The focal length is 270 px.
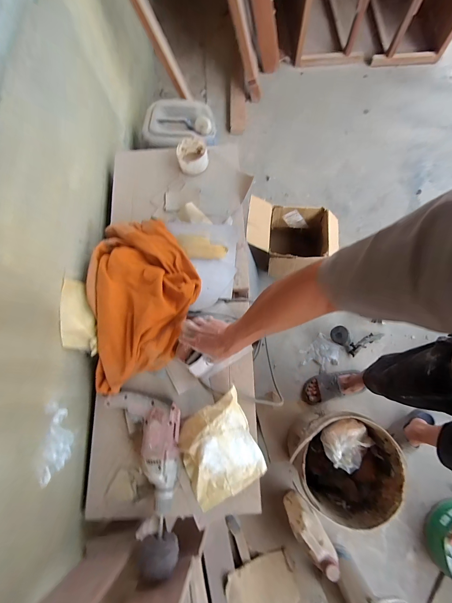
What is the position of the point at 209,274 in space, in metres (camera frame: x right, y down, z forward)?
(-0.045, -0.077, 0.802)

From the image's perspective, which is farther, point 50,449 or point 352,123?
point 352,123

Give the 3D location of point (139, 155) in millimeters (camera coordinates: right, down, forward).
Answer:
(-287, -490, 935)

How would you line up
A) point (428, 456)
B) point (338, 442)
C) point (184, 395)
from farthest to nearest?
point (428, 456)
point (338, 442)
point (184, 395)

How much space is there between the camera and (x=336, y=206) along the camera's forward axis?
54.10 inches

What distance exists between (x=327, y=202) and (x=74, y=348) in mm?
1293

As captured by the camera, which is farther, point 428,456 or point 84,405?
point 428,456

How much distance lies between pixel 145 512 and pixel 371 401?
100.5 centimetres

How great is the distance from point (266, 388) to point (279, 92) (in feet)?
5.288

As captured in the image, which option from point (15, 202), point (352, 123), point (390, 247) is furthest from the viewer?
point (352, 123)

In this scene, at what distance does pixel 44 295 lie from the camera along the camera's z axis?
0.608 meters

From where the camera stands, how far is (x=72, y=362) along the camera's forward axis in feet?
2.277

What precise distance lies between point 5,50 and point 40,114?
109 mm

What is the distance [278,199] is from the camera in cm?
142.1

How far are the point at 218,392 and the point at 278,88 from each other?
1.705 m

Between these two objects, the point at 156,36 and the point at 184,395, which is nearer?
the point at 184,395

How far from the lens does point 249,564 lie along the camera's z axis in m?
0.989

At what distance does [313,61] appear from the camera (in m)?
1.550

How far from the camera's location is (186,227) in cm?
79.4

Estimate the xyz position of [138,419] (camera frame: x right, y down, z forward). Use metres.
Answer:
(-0.210, 0.289, 0.673)

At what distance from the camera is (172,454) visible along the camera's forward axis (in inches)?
24.88

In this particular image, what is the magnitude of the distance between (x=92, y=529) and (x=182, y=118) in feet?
4.417

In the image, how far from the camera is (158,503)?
23.83 inches
